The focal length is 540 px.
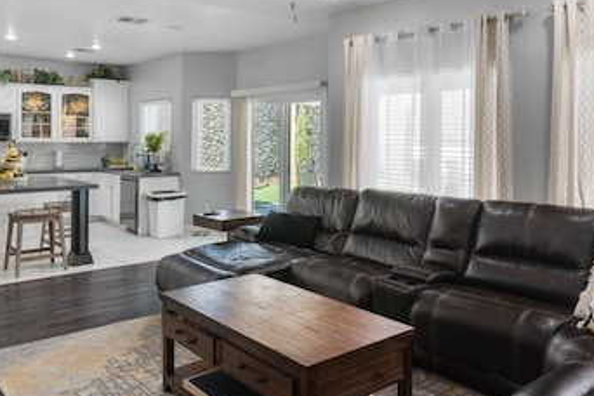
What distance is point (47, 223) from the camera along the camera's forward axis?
6154 mm

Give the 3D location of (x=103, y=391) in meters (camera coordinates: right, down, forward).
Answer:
(-1.07, 1.06, 3.16)

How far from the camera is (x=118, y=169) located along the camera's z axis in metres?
8.95

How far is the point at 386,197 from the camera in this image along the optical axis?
440 cm

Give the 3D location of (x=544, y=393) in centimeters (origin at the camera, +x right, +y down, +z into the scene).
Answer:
(90, 70, 207)

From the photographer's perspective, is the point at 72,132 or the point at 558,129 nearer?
the point at 558,129

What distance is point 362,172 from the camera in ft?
16.7

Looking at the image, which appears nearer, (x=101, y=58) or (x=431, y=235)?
(x=431, y=235)

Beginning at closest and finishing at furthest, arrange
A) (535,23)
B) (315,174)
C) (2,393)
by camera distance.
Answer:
(2,393) → (535,23) → (315,174)

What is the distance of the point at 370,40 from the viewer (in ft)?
16.2

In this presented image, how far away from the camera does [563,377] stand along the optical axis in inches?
87.3

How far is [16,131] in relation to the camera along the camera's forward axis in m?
8.42

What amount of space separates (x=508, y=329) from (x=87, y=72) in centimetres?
828

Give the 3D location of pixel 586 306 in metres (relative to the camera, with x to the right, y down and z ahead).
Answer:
(1.46, 0.54, 2.81)

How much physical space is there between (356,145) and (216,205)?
3.66m

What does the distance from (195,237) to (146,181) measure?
106cm

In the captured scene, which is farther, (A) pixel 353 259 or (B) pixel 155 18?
(B) pixel 155 18

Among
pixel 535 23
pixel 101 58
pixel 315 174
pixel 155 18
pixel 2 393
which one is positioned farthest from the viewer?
pixel 101 58

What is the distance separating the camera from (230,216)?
5.43 meters

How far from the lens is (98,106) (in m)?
9.02

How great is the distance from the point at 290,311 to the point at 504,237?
1.58 meters

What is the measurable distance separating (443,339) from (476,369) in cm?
22

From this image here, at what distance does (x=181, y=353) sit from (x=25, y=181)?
3.58m
